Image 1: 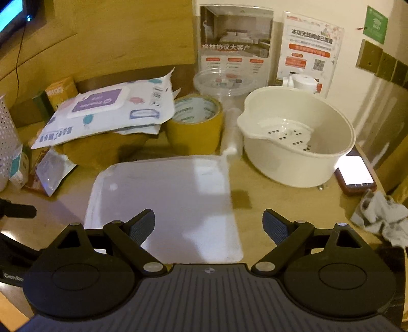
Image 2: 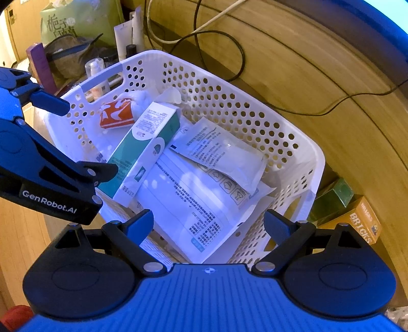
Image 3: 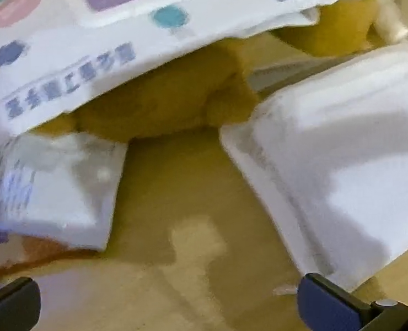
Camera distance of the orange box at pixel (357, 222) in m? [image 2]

0.231

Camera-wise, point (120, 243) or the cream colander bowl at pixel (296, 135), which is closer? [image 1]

point (120, 243)

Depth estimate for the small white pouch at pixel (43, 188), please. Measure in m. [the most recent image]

0.252

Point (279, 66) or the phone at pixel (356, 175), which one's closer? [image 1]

phone at pixel (356, 175)

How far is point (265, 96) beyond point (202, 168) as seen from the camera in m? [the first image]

0.048

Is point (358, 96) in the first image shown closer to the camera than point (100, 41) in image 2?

yes

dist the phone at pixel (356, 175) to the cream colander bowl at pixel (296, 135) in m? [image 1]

0.130

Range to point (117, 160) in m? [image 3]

0.265

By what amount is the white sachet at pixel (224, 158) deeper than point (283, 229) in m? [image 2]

0.141

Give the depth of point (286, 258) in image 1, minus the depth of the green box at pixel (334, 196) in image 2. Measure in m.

-0.191

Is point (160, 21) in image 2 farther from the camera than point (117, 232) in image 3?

yes

